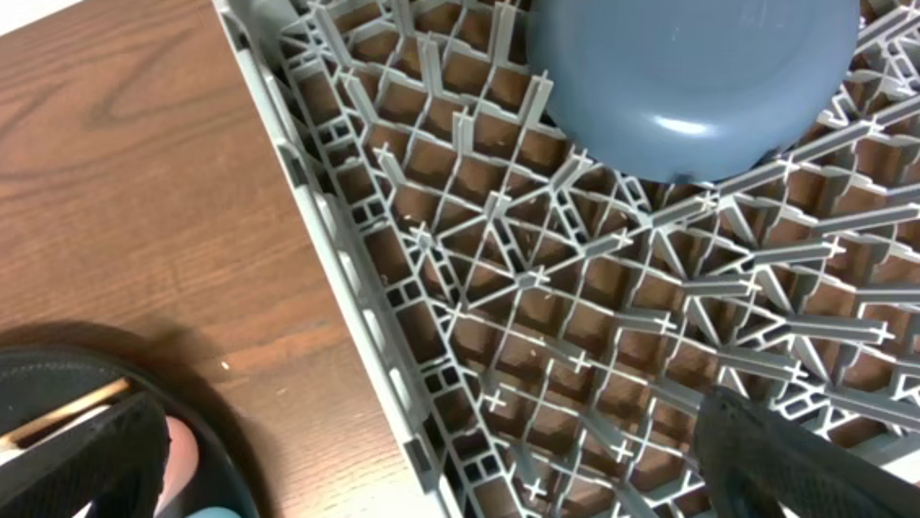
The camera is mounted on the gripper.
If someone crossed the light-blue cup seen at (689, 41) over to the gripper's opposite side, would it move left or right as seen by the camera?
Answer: Left
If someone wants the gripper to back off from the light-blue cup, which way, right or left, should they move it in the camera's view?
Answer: Left
